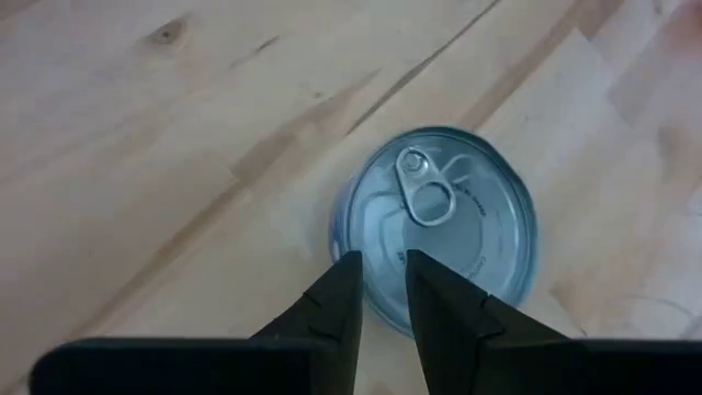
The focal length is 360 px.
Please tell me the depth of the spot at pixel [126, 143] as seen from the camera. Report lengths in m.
Maybe 0.141 meters.
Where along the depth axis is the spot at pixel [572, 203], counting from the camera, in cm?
It's about 20.0 centimeters away.
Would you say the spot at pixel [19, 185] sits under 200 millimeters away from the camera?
Yes
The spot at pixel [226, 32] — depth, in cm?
It's 15.9 centimeters away.
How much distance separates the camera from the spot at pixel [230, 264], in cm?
That's 14.5 centimeters.
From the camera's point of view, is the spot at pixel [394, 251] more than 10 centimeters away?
Yes
